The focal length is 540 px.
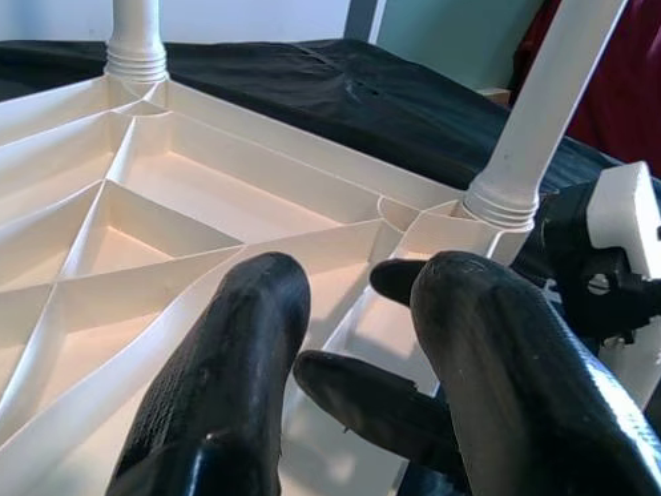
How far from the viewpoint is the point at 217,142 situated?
0.376 metres

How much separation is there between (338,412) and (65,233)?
6.86 inches

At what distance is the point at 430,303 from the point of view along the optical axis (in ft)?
0.293

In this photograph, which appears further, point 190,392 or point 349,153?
point 349,153

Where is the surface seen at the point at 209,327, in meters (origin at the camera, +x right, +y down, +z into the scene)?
(-0.016, 0.011, 0.071)

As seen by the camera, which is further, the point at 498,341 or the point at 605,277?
the point at 605,277

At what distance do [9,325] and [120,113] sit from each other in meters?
0.200

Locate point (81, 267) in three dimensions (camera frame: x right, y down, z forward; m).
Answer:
(-0.118, 0.010, 0.251)

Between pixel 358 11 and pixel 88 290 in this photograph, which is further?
pixel 358 11

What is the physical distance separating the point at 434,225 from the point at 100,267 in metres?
0.186

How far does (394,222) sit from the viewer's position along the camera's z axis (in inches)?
13.02

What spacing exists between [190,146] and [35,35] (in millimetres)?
264

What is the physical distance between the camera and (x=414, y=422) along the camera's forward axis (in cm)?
17.2

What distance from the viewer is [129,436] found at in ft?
0.207

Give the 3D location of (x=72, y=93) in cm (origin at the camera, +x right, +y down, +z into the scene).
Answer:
(-17.6, -10.5, 36.0)

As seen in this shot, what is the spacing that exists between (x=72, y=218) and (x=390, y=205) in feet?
0.588

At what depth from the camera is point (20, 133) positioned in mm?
325

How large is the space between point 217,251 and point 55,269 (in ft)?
0.257

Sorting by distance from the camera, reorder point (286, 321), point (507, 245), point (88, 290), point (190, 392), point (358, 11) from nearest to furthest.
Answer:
point (190, 392)
point (286, 321)
point (88, 290)
point (507, 245)
point (358, 11)

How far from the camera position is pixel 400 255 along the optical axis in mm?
312

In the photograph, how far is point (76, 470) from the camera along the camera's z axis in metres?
0.176

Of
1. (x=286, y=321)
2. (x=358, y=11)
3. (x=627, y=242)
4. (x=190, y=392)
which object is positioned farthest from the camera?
(x=358, y=11)

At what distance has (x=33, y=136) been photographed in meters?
0.316
